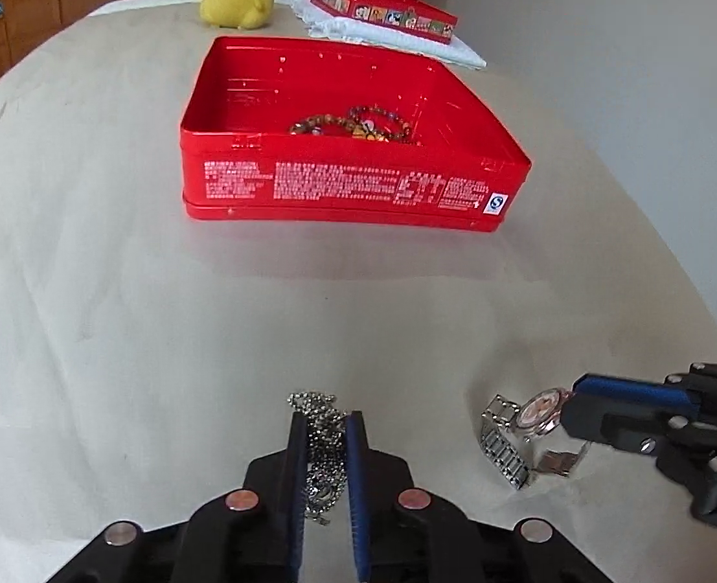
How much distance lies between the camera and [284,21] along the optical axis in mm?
636

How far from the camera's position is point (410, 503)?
74mm

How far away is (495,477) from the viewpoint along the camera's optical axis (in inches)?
7.27

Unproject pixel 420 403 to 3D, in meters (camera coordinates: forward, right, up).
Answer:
(0.204, 0.034, -0.059)

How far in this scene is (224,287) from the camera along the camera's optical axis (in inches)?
8.73

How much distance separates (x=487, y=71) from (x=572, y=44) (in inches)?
29.44

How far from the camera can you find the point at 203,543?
0.193ft

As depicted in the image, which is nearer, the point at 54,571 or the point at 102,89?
the point at 54,571

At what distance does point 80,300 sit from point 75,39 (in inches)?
26.40

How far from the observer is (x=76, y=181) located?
252 millimetres

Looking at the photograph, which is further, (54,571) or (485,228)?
(485,228)

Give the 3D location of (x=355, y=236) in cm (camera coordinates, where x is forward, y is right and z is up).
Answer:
(27.3, -0.2, 3.8)

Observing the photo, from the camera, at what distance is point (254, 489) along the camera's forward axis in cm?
8.3

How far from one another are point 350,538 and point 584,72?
1.474 m

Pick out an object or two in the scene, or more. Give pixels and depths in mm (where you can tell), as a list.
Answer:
- ball-chain necklace (322, 463)
- open red tin (352, 191): 259 mm

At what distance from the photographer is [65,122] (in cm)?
30.3

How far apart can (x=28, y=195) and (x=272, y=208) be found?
8.29 inches

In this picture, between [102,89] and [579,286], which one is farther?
[102,89]
